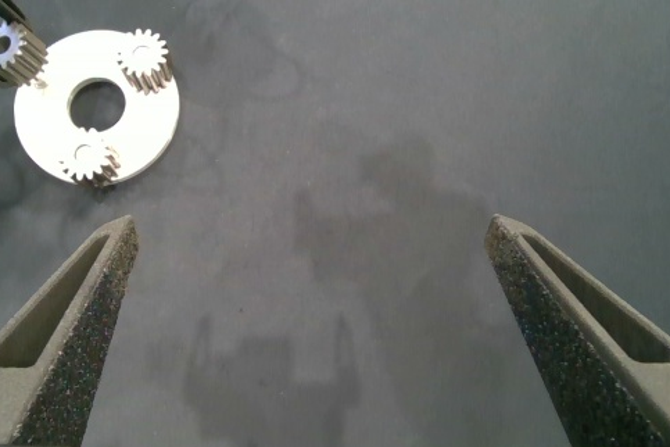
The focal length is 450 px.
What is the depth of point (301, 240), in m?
0.366
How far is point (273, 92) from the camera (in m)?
0.386
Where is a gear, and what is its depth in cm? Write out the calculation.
Location: (144, 63)
Endpoints: (125, 73), (167, 49)
Apparent span = √((167 - 125)² + (73 - 49)²) = 48 px
Physical span ≈ 4.0 cm
Depth = focal length · physical span / apparent span = 450 · 4.0 / 48 = 37.5 cm
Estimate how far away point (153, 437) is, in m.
0.341
